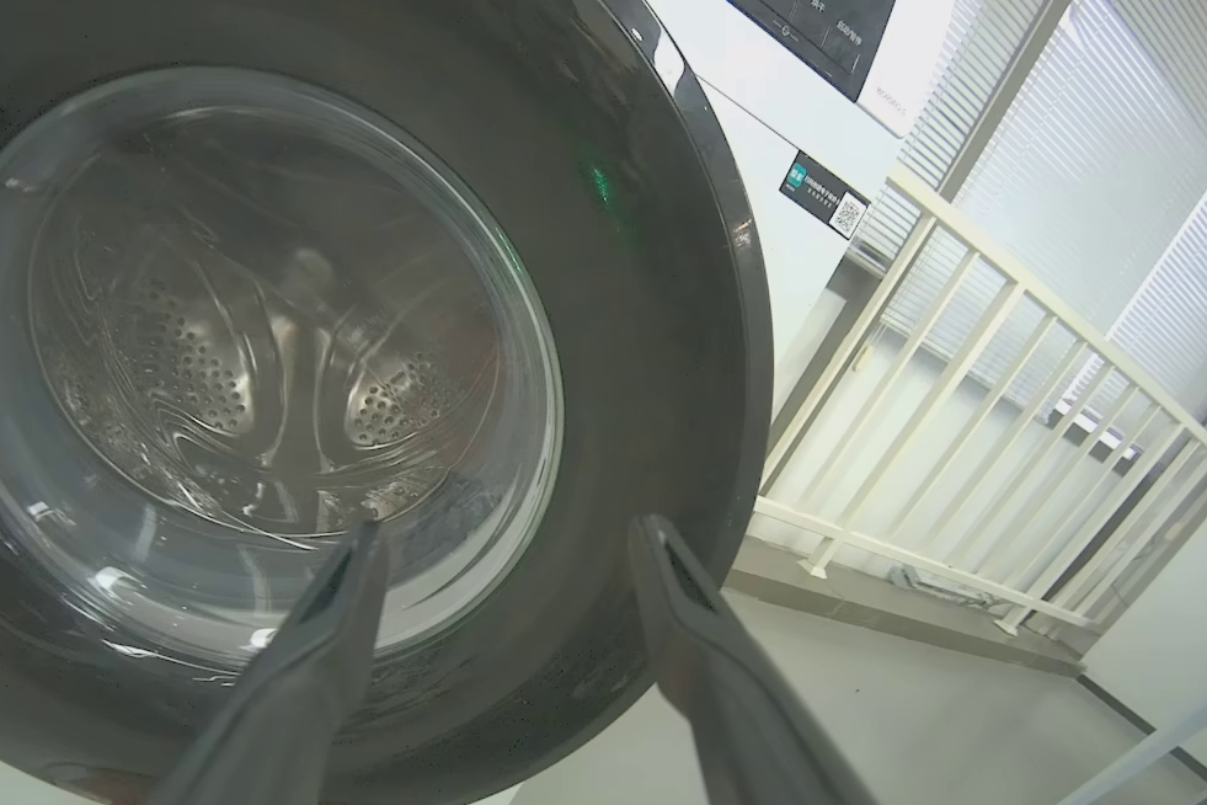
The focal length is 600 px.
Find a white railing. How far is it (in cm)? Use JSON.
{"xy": [957, 484], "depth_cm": 167.9}
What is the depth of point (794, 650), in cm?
139.1
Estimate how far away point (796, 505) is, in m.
1.617
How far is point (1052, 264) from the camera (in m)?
1.460
